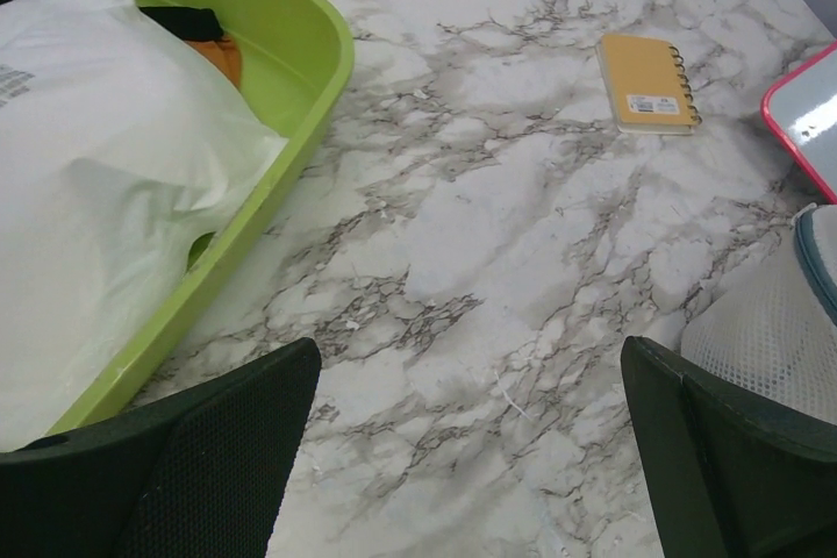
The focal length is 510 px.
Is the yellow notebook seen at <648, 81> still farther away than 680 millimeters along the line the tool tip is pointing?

no

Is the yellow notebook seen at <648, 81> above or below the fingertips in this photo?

above

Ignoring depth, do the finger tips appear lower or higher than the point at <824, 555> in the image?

higher

